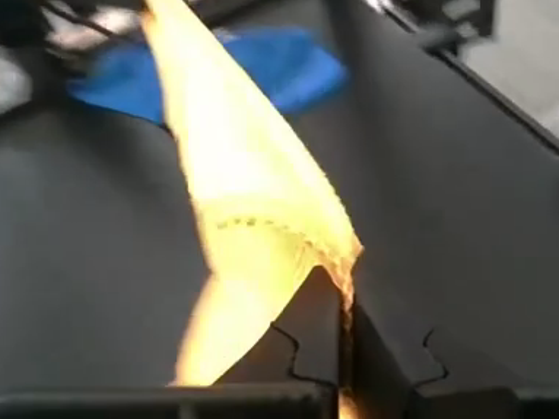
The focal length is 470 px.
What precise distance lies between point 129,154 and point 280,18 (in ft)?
0.762

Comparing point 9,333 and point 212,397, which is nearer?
point 212,397

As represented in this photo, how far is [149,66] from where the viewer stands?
1.732 feet

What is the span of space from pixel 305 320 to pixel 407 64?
38.5cm

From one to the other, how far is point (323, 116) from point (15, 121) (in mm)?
375

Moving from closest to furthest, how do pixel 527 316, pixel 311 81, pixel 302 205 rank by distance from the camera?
pixel 302 205
pixel 527 316
pixel 311 81

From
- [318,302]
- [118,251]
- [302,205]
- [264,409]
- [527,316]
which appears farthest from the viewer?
[118,251]

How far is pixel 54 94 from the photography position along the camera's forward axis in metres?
0.566

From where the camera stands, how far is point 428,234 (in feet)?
0.991

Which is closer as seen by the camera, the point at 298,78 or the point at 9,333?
the point at 9,333

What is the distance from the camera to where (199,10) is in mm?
578

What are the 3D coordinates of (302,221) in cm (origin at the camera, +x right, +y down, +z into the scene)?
(0.5, 0.3, 10.3)

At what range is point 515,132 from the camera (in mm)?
332

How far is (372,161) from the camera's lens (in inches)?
14.01

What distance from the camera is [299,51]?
1.508 ft

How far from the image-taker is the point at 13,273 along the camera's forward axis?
0.395 m

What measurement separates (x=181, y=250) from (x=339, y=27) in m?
0.289

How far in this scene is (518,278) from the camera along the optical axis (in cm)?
26.6

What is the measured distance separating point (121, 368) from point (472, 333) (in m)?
0.217

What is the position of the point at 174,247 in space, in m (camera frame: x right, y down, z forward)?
(-0.079, 0.029, 0.360)

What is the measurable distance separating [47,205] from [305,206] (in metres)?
0.399

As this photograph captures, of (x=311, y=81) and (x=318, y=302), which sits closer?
(x=318, y=302)

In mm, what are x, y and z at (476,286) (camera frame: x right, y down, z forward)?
(115, 45, 271)
